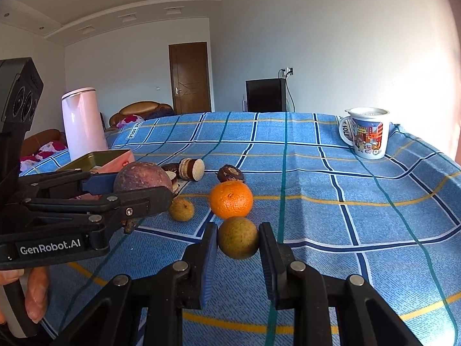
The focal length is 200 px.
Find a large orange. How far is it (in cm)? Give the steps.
Position in the image: (231, 198)
Endpoints: (209, 202), (252, 196)
Size in pixels = sqrt((252 - 209)**2 + (202 - 196)**2) = 43 px
Actual size ~ 4.5 cm
Depth = focal length * actual size / size in pixels = 200 * 4.5 / 43 = 20.9 cm
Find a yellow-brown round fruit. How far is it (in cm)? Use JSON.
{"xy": [238, 239], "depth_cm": 10.6}
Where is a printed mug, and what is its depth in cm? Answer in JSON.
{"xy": [363, 129], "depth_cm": 32.7}
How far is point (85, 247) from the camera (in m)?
0.07
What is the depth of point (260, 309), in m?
0.11
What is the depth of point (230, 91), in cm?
330.4
